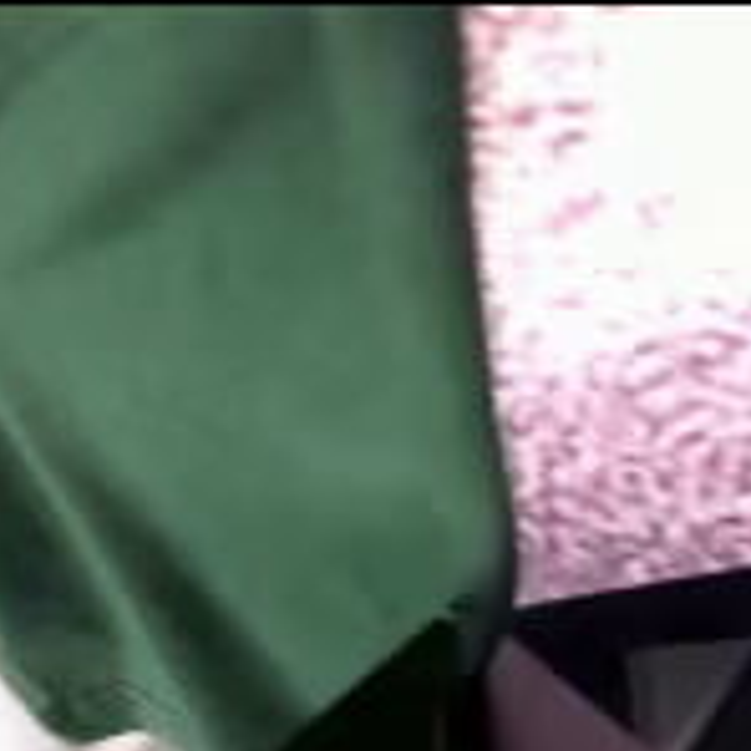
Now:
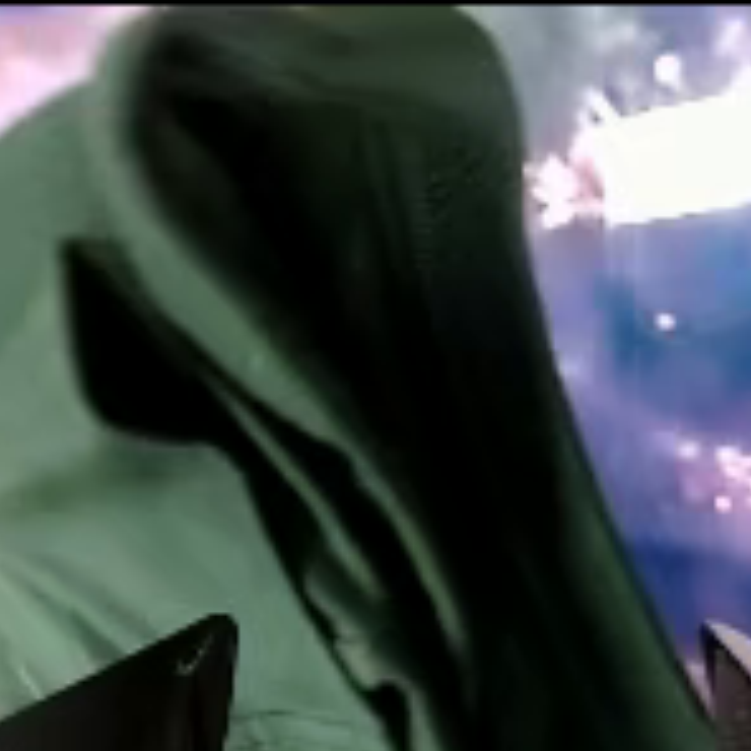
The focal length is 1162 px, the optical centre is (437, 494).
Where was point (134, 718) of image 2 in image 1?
on the gripper
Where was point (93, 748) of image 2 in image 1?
on the gripper
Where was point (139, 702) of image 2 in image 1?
on the gripper
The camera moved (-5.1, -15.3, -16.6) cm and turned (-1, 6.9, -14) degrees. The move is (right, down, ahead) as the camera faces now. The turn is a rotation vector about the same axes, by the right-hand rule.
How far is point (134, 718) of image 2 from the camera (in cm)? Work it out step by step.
Match in image 1: it moves with the camera, so can't triangulate
Depth ~ 15.8 cm
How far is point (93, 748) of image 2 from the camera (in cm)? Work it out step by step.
Match in image 1: it moves with the camera, so can't triangulate
Depth ~ 14.8 cm
